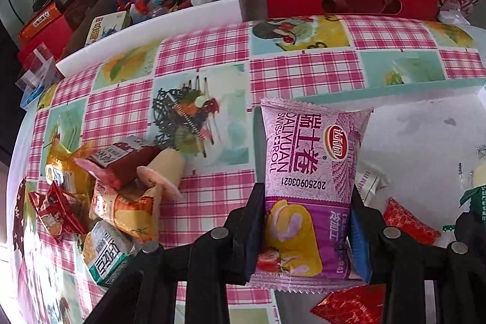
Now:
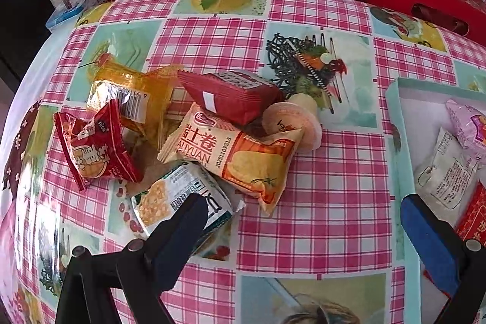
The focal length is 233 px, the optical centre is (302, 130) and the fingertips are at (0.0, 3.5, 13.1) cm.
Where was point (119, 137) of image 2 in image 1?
[66, 204]
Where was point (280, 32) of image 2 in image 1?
[162, 86]
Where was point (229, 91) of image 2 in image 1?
[97, 170]
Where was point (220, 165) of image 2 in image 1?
[112, 221]
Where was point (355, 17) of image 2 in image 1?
[233, 44]
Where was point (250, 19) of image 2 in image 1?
[141, 80]
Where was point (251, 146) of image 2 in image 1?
[123, 205]
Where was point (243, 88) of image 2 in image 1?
[104, 166]
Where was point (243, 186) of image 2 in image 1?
[130, 234]
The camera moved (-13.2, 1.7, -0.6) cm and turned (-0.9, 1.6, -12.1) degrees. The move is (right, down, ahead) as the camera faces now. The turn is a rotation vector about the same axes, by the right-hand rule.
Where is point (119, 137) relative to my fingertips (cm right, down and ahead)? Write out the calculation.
Same point in image 1: (66, 204)
Lens distortion: too large to triangulate
Estimated depth ~ 14.1 cm
Right of the camera ~ -14.3 cm
Down from the camera ~ 0.6 cm
From the fingertips = (right, down, depth) - fingertips = (-14.3, 0.6, 14.1) - (0.0, 3.5, 13.1) = (-14.3, -2.9, 1.0) cm
Between the fingers? no
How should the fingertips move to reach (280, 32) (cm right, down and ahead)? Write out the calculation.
Same point in image 1: (162, 86)
Lens distortion: too large to triangulate
Estimated depth ~ 23.7 cm
Right of the camera ~ -2.4 cm
Down from the camera ~ -10.6 cm
From the fingertips = (right, down, depth) - fingertips = (-2.4, -10.6, 23.7) - (0.0, 3.5, 13.1) = (-2.4, -14.1, 10.6) cm
Between the fingers? no
